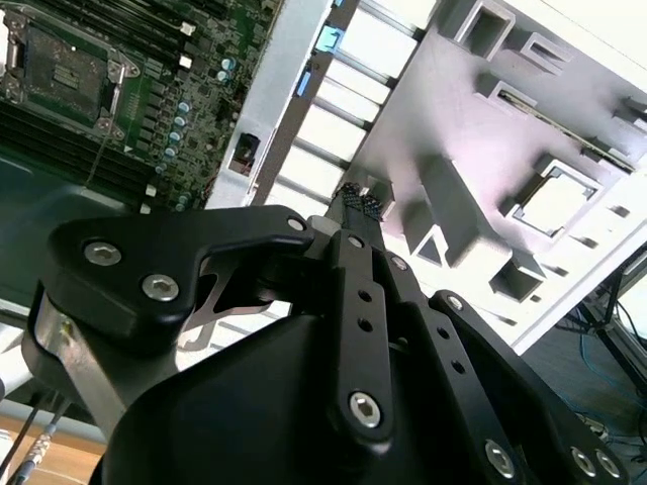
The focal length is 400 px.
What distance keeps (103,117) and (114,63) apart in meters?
0.05

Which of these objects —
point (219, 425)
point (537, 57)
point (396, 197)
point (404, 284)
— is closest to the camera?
point (219, 425)

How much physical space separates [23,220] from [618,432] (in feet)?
8.00

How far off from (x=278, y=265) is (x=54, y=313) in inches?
2.03

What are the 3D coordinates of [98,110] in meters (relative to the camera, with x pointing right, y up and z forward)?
(-0.180, 0.105, 0.320)

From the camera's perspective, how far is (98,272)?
7.0cm

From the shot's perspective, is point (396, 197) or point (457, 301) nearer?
point (457, 301)

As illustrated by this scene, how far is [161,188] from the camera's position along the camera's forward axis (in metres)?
0.35

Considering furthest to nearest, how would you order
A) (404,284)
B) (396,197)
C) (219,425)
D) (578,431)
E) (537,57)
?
(396,197), (537,57), (404,284), (578,431), (219,425)

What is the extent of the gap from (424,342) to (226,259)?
1.93 inches

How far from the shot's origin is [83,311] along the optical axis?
0.229 feet

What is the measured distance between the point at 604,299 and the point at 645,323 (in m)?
0.17

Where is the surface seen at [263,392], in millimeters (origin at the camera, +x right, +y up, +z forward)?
(-10, -25, 66)

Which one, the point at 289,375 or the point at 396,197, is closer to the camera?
the point at 289,375

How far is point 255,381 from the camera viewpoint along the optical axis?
0.07m

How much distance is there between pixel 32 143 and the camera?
1.106ft

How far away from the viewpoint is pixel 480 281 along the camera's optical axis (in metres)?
0.24

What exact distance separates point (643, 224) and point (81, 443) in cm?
98.9

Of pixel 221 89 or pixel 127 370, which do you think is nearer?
pixel 127 370

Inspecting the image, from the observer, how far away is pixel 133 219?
8.6 centimetres

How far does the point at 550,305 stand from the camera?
0.44m

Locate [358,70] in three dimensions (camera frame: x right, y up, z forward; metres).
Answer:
(0.029, 0.136, 0.320)

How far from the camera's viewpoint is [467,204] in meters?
0.27
